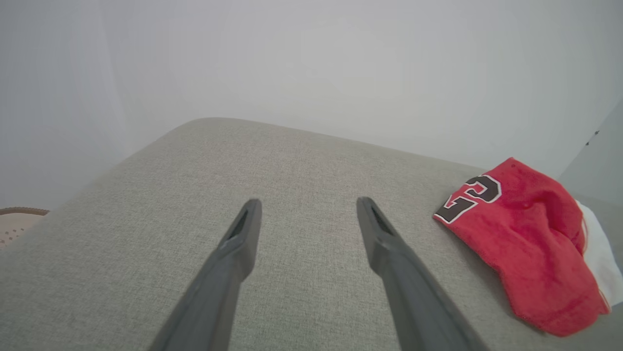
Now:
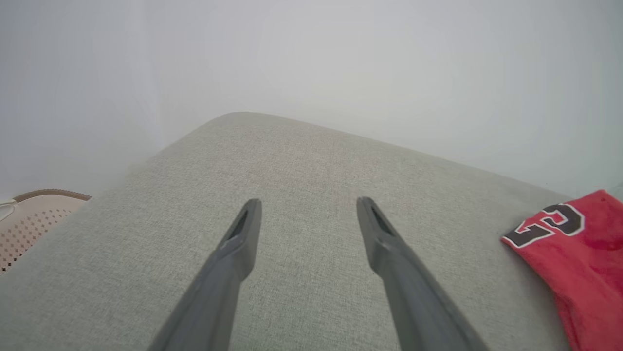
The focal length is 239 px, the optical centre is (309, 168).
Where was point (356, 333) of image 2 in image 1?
[317, 314]
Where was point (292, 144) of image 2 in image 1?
[258, 145]
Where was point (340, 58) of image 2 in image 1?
[305, 61]
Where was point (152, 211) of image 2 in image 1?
[114, 216]
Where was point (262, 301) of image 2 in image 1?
hidden
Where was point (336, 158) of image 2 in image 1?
[301, 156]
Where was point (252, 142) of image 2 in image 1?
[218, 145]
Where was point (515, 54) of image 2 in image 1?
[466, 51]
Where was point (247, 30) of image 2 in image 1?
[211, 37]
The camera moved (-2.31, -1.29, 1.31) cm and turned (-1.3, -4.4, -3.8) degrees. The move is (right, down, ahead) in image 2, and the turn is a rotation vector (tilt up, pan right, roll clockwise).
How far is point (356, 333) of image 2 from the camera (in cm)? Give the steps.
In image 1: (317, 314)
Lens distortion: small
Corrected for the turn = (317, 314) rotated by (1.3, 4.4, 3.8) degrees = (326, 308)
Parallax in x = 326 − 356 = -30 px
Pixels from centre = 326 − 309 = 17 px
Depth = (focal length × move right − pixels from centre × move ahead) / parallax = (239 × (-2.31) − 17 × 1.31) / (-30) = (-552.09 − 22.27) / (-30) = -574.36 / (-30) = 19.1 cm
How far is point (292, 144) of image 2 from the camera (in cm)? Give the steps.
In image 1: (258, 145)
Lens distortion: small
Corrected for the turn = (258, 145) rotated by (1.3, 4.4, 3.8) degrees = (279, 137)
Parallax in x = 279 − 292 = -13 px
Pixels from centre = 279 − 309 = -30 px
Depth = (focal length × move right − pixels from centre × move ahead) / parallax = (239 × (-2.31) − (-30) × 1.31) / (-13) = (-552.09 − (-39.3)) / (-13) = -512.79 / (-13) = 39.4 cm
